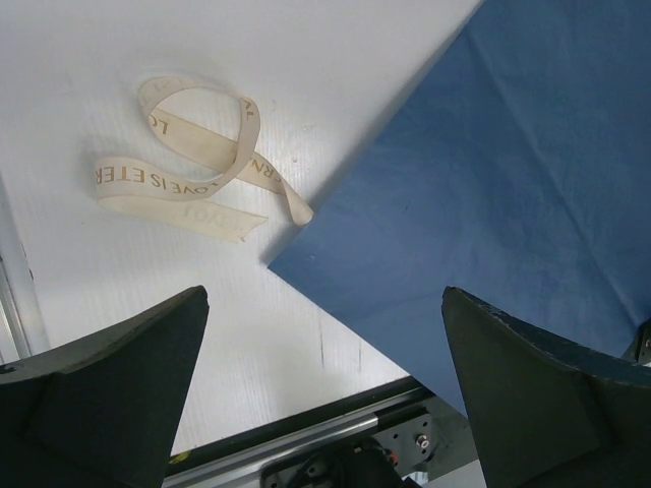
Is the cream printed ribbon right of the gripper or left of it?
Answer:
left
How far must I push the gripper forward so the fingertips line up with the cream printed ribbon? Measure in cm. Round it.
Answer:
10
